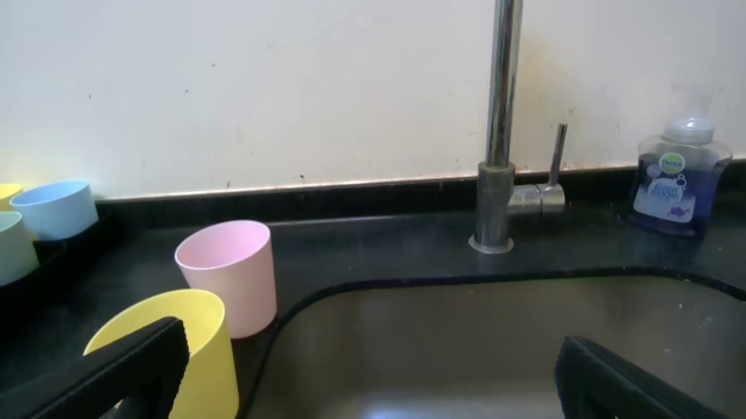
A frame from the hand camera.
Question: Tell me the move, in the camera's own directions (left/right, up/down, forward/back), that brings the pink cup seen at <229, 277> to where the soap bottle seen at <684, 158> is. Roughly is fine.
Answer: right by 0.43 m, then up by 0.11 m, then forward by 0.10 m

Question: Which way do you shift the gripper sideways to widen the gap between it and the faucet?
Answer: left

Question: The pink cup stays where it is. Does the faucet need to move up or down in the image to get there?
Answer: down

